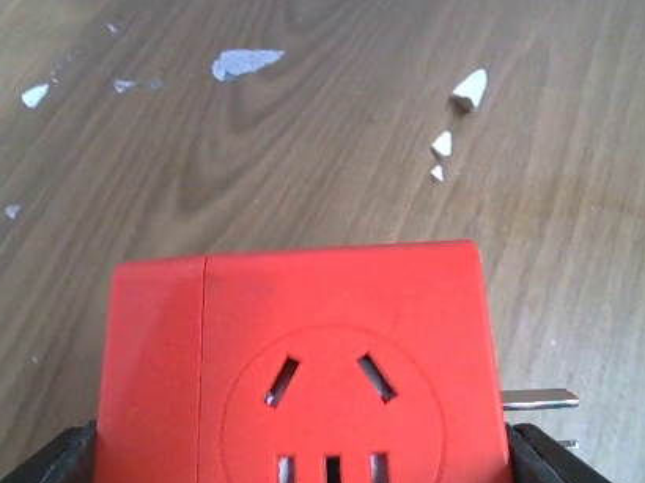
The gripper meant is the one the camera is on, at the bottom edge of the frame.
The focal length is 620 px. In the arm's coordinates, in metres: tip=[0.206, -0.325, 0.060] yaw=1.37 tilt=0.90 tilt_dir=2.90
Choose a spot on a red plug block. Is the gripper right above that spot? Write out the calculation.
Red plug block: at (304, 449)
Going straight down, the gripper lands at: (304, 465)
Error right in the image ≈ -0.001 m
Error up in the image ≈ 0.001 m
Image right, in the arm's axes = (cos(yaw), sin(yaw)) = (cos(1.37), sin(1.37)) = (0.199, 0.980)
Image up, in the arm's axes = (-sin(yaw), cos(yaw)) = (-0.980, 0.199)
Move = error right * image right + error up * image up = -0.001 * (0.199, 0.980) + 0.001 * (-0.980, 0.199) = (-0.001, -0.001) m
Target = tip + move = (0.206, -0.325) + (-0.001, -0.001) = (0.205, -0.326) m
Distance to move = sqrt((-0.001)^2 + (-0.001)^2) = 0.001 m
Lined up (within 0.02 m)? 0.001 < 0.02, so yes
